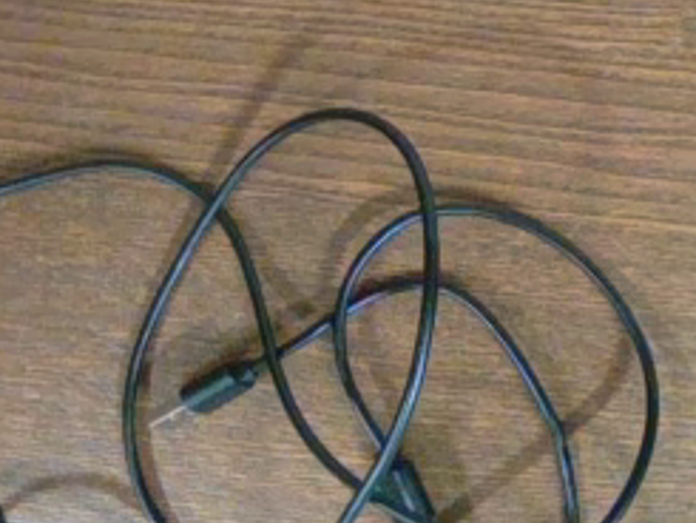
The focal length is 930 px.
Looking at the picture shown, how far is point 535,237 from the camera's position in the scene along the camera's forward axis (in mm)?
261

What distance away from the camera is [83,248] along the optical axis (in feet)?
0.94

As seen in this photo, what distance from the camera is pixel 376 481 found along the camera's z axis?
0.25m

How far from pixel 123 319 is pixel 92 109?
0.208 ft

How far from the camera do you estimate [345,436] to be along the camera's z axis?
0.27 metres

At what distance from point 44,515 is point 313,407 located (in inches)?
3.48

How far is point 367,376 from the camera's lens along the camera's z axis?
0.27 m

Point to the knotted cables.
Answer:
(390, 422)

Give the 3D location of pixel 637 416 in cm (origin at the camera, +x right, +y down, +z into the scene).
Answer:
(8.3, 4.4, 25.6)

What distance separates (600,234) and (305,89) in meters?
0.10

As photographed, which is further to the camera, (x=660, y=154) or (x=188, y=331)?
(x=188, y=331)

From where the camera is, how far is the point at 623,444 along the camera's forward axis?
0.843 ft

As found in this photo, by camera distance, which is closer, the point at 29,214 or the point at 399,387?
the point at 399,387

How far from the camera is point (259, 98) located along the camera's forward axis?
27.6 cm

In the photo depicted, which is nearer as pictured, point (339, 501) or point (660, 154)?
point (660, 154)

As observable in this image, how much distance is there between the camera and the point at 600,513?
0.26m

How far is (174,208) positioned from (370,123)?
0.208ft

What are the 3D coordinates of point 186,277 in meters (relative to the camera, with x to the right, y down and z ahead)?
(-0.046, 0.004, 0.281)
